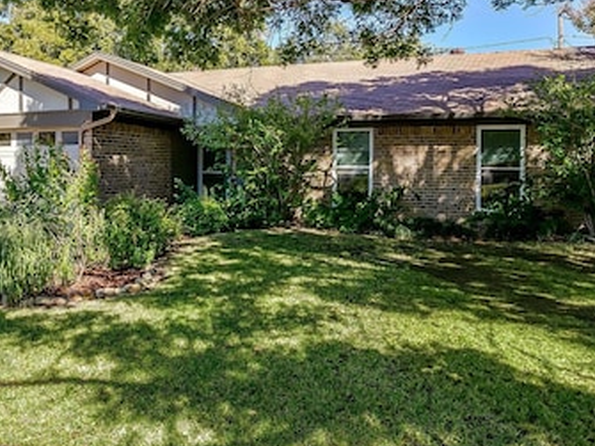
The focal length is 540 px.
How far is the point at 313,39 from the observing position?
9.21 meters

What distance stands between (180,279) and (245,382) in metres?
3.15

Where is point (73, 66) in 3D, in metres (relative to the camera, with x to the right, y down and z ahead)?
(-6.74, -4.71, 15.01)

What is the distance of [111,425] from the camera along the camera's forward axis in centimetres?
342

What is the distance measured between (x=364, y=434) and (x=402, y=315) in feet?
8.36

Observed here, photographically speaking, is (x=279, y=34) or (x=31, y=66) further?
(x=31, y=66)

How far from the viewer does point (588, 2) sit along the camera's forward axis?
19618 mm

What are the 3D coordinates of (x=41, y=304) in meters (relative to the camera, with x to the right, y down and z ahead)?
(-2.84, 0.92, 5.69)

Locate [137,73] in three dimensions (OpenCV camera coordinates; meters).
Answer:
(-4.48, -4.18, 14.27)

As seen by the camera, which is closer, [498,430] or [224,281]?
[498,430]

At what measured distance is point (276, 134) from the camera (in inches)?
438

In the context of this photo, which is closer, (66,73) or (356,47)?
(356,47)

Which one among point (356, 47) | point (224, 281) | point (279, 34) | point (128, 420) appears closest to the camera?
point (128, 420)

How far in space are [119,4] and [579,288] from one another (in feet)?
23.4

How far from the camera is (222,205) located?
11588mm

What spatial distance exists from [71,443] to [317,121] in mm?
9032

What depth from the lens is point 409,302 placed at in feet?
21.3

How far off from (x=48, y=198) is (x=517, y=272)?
678 cm

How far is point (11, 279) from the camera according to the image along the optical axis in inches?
220

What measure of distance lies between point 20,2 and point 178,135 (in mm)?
7751

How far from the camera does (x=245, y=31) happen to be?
8352 millimetres

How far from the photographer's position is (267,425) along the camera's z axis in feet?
11.7

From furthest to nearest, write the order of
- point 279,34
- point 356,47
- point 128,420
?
point 356,47
point 279,34
point 128,420
